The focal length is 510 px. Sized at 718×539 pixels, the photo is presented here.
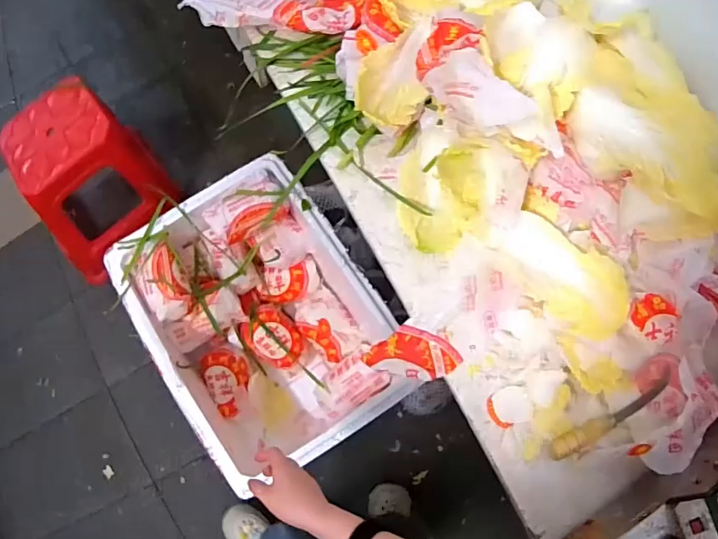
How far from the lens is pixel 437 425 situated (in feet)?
4.424

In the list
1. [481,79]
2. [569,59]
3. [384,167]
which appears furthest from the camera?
[384,167]

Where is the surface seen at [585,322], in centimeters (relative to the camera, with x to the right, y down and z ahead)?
(26.6, 6.0, 55.8)

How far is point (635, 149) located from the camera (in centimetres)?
49.7

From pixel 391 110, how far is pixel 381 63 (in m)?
0.067

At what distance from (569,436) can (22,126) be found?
1.320 meters

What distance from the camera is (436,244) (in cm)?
63.4

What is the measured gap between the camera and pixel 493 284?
2.001ft

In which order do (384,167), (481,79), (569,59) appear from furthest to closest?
(384,167)
(569,59)
(481,79)

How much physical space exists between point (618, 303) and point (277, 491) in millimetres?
440

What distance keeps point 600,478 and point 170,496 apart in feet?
3.770

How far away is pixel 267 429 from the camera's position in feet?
3.893

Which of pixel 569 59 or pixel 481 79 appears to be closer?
pixel 481 79

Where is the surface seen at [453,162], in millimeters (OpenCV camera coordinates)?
(112, -127, 594)

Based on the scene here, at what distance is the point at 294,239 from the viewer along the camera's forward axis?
1144mm

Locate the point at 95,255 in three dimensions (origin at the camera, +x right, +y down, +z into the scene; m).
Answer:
(-0.711, -0.047, 1.260)

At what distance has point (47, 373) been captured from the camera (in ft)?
4.312

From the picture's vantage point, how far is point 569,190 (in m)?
0.582

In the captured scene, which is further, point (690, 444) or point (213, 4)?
point (213, 4)

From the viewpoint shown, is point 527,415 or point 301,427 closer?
point 527,415

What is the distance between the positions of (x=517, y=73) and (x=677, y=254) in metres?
0.300

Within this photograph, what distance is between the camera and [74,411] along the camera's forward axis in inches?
50.88

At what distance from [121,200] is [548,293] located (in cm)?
121.4
